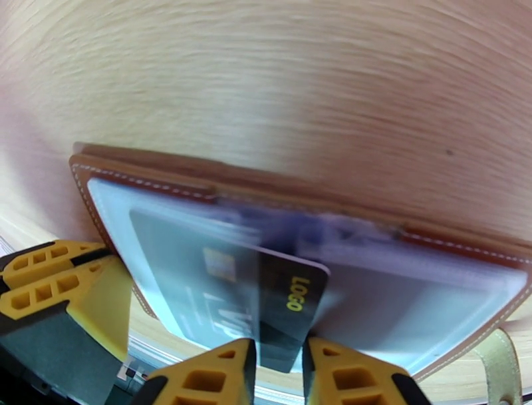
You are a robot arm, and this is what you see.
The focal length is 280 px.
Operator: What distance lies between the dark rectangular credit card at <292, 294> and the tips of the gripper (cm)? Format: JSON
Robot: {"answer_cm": 3.1}
